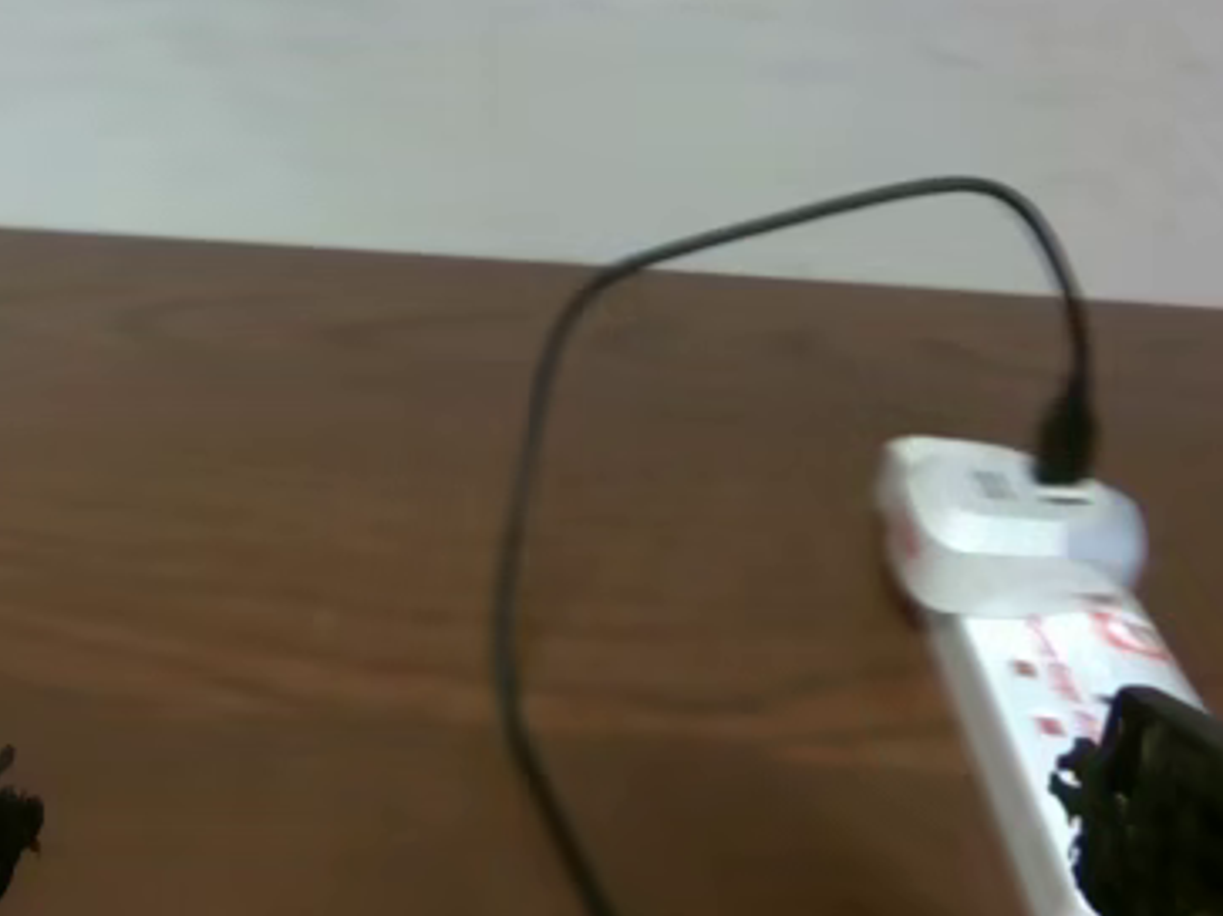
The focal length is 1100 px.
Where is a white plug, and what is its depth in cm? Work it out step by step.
Pixel: (1012, 550)
Edge pixels: (960, 725), (1163, 644)
Apparent size = sqrt((1163 - 960)**2 + (725 - 644)**2) = 219 px
Actual size ~ 6.7 cm
Depth = focal length * actual size / apparent size = 1100 * 6.7 / 219 = 33.7 cm
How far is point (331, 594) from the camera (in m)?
0.374
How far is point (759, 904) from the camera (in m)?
0.276
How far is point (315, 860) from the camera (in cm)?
28.4
